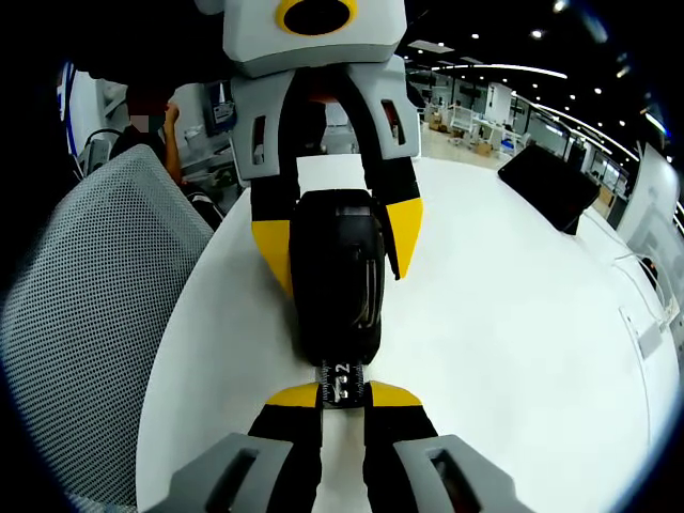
Could you check which is nearer to the camera, the point at (479, 328) or the blade seen at (342, 376)?
(A) the blade seen at (342, 376) (B) the point at (479, 328)
Answer: A
Estimate the depth separation of the point at (449, 228) relative to the point at (205, 340).
(A) 191 mm (B) 98 mm
Answer: B
Please report the distance between the lens and the point at (185, 371).
(A) 337 mm (B) 207 mm (C) 127 mm
Answer: C
Okay, the point at (337, 187) versus the point at (507, 113): which one's closer to the camera?
(A) the point at (507, 113) (B) the point at (337, 187)
Answer: B
Tell me how far into the scene the point at (506, 195) sits, measured from the camera.
(A) 233 mm (B) 333 mm
Answer: B
Estimate the real-world distance between the point at (205, 340) and the blade seen at (342, 376).
(A) 112 mm (B) 67 mm
Answer: A
